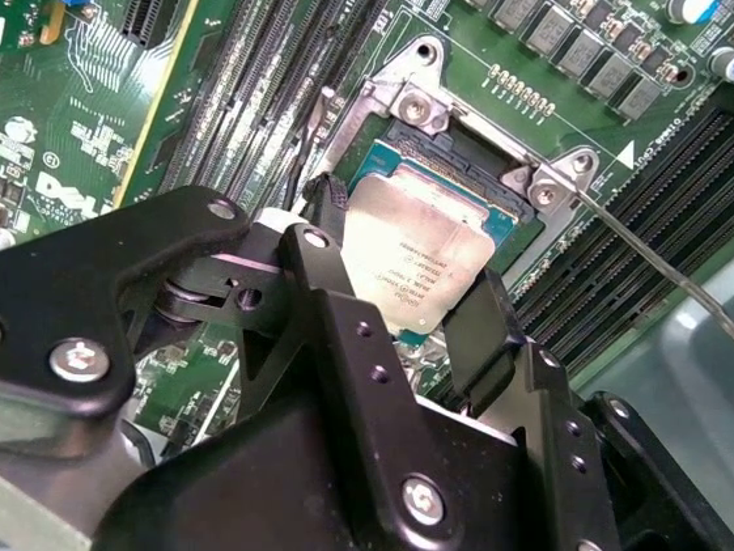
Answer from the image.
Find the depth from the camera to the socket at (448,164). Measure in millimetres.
154
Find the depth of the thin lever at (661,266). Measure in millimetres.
167
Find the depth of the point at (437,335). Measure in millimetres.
185
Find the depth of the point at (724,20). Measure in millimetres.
133
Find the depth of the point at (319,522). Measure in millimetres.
61
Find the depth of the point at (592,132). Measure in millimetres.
150
